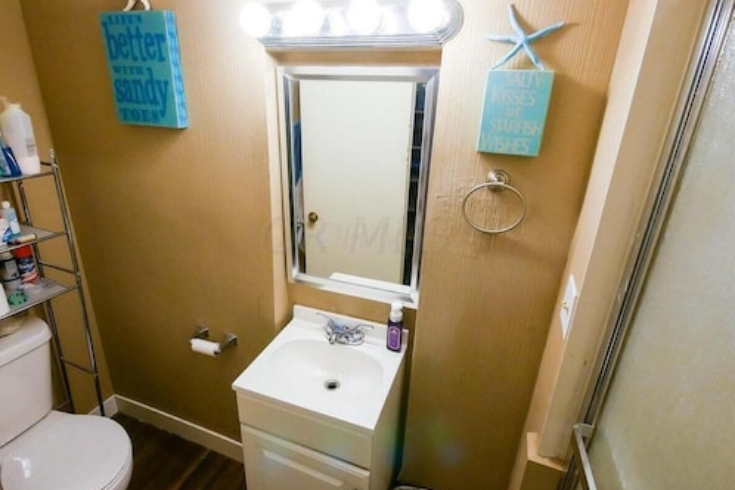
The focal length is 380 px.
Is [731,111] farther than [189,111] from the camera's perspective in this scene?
No

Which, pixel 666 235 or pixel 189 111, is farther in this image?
pixel 189 111

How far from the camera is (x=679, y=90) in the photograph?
0.67m

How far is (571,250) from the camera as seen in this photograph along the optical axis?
104cm

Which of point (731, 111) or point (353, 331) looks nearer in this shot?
point (731, 111)

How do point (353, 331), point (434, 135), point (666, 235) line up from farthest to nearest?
point (353, 331) > point (434, 135) > point (666, 235)

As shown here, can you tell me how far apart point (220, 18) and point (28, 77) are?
91 centimetres

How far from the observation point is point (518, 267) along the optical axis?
113cm

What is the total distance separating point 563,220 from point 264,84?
948 millimetres

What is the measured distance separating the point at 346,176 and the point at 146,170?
0.77 metres

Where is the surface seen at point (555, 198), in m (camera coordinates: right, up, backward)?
(0.50, 0.12, -1.03)

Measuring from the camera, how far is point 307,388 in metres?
1.29

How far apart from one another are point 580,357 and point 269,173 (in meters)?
1.03

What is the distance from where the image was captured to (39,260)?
61.0 inches

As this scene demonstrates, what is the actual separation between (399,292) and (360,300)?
0.48ft

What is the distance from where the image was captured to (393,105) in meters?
1.18

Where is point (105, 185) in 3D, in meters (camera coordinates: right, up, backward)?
(-1.07, 0.25, -1.53)

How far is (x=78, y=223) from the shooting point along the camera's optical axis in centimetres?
167

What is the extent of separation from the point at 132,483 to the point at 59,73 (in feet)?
5.79

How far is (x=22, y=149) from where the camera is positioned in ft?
4.12

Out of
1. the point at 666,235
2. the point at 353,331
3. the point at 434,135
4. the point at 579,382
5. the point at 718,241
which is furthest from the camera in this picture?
the point at 353,331

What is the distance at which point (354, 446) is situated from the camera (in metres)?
1.14

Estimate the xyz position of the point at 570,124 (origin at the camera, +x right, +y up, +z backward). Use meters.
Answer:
(0.50, 0.30, -0.95)
